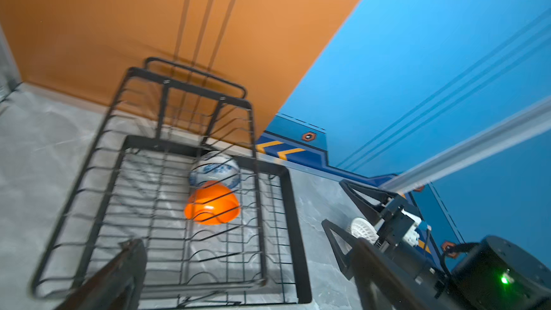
Is the orange bowl at pixel <212, 206> narrow enough to be grasped by fingers that can open only to 60 mm?
No.
How do I get the orange bowl at pixel <212, 206> to the location of the dish rack at pixel <179, 113>? Answer in camera directions: left/right, up/down, forward/back. Report lengths in mm. Roughly is fine.
Left 116 mm; up 186 mm; forward 142 mm.
